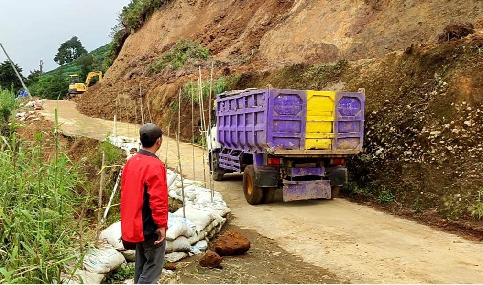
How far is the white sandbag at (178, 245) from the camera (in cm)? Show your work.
Endpoints: (165, 247), (190, 244)
Physical size ≈ 32.3 cm
Size in pixels = sqrt((190 - 165)^2 + (247 - 244)^2) = 25 px
Focal length ≈ 420 px
Distance from the camera = focal length * physical size / size in pixels = 420 * 32.3 / 25 = 542.6 cm
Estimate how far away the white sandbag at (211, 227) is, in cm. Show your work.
Endpoints: (205, 233), (219, 221)
Physical size ≈ 28.4 cm
Size in pixels = sqrt((219 - 205)^2 + (233 - 221)^2) = 18 px
Distance from the camera = focal length * physical size / size in pixels = 420 * 28.4 / 18 = 662.7 cm
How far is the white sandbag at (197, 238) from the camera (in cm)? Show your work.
Endpoints: (189, 242), (206, 232)
Physical size ≈ 27.7 cm
Size in pixels = sqrt((206 - 189)^2 + (242 - 232)^2) = 20 px
Distance from the camera = focal length * physical size / size in pixels = 420 * 27.7 / 20 = 581.7 cm
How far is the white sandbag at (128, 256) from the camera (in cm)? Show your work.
Endpoints: (120, 252), (135, 252)
Physical size ≈ 17.8 cm
Size in pixels = 135 - 120 = 15 px
Distance from the camera = focal length * physical size / size in pixels = 420 * 17.8 / 15 = 498.4 cm
